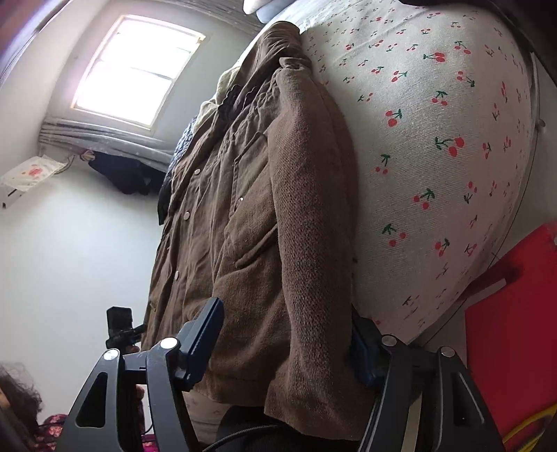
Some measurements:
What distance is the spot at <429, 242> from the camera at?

9.2 cm

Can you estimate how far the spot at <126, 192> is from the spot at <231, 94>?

213.1 cm

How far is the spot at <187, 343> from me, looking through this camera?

7.8 cm

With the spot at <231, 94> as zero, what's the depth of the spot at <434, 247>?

-29.1 cm

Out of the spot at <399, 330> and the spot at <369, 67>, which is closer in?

the spot at <399, 330>

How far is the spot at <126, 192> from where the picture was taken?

183.6 cm

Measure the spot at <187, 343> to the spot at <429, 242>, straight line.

12.6 cm

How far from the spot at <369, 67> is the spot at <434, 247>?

16.4 cm

